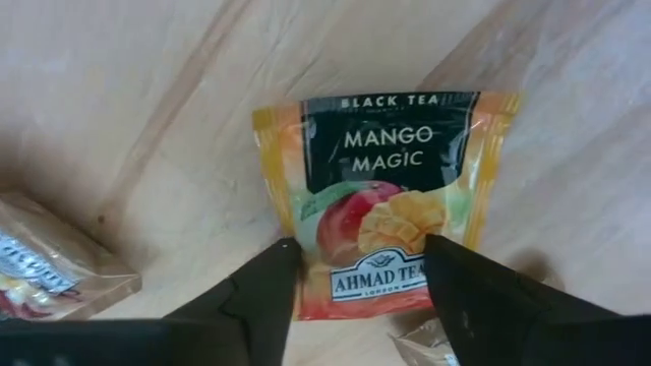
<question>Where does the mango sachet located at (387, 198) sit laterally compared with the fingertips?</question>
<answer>Right: 6 mm.</answer>
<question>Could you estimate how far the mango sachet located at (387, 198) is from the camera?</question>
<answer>Approx. 89 mm.</answer>
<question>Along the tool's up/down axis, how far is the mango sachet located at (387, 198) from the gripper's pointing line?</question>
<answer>Up: 22 mm.</answer>
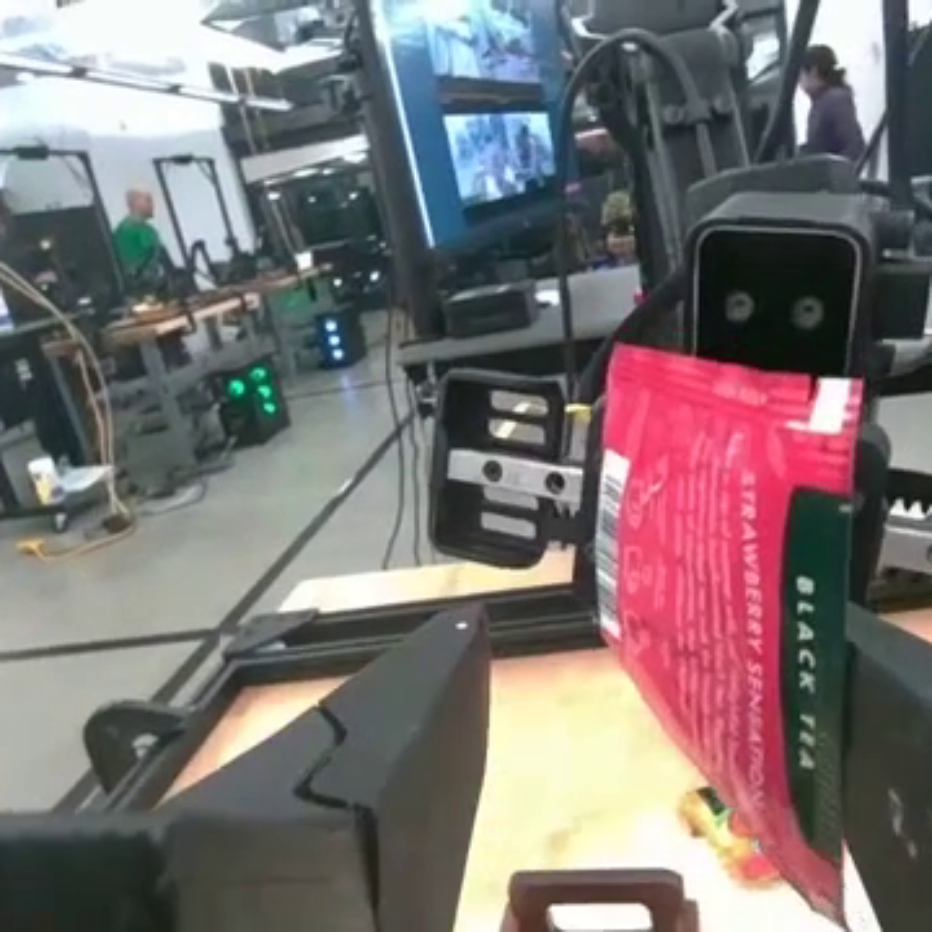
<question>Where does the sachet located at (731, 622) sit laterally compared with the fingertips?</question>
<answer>Right: 12 mm.</answer>
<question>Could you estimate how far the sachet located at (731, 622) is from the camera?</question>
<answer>Approx. 109 mm.</answer>
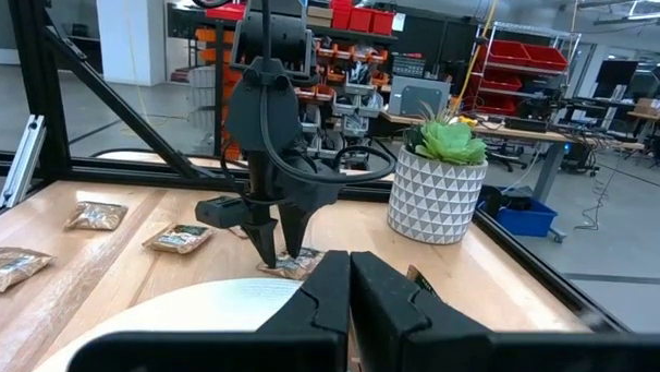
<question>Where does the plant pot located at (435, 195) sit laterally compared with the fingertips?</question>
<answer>Right: 163 mm.</answer>
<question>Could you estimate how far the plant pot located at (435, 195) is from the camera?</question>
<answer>Approx. 504 mm.</answer>
